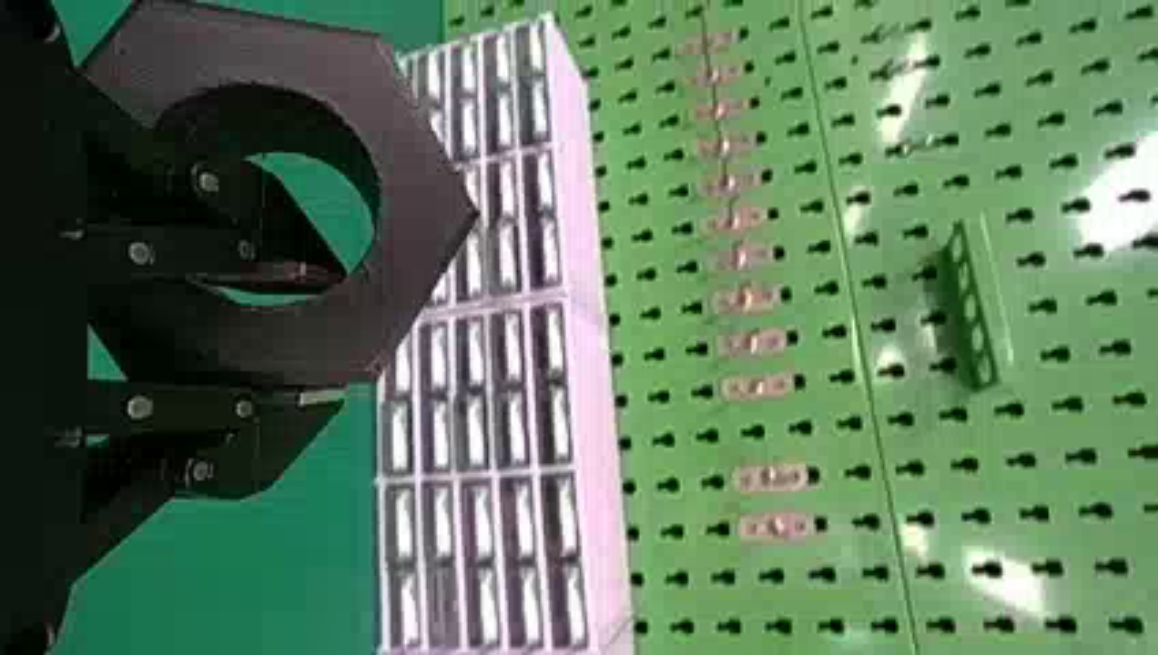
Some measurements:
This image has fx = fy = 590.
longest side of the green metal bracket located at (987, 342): 156 millimeters
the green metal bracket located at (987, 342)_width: 41 millimeters
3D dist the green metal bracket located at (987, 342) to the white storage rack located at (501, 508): 476 millimeters
